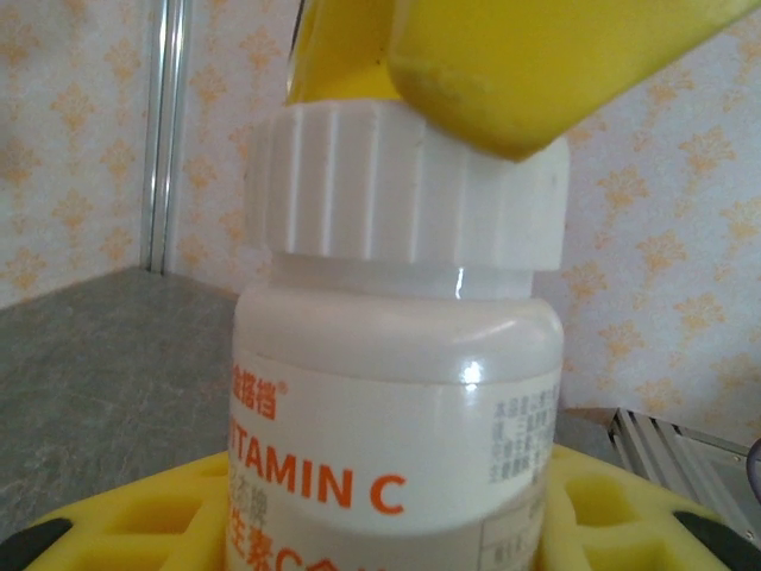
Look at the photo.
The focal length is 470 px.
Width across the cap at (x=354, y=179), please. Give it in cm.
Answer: 1.6
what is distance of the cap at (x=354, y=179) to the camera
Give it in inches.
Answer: 2.0
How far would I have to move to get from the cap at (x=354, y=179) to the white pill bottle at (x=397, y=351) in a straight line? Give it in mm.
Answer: 19
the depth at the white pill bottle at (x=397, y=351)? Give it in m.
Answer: 0.050
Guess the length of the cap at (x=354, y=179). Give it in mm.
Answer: 42
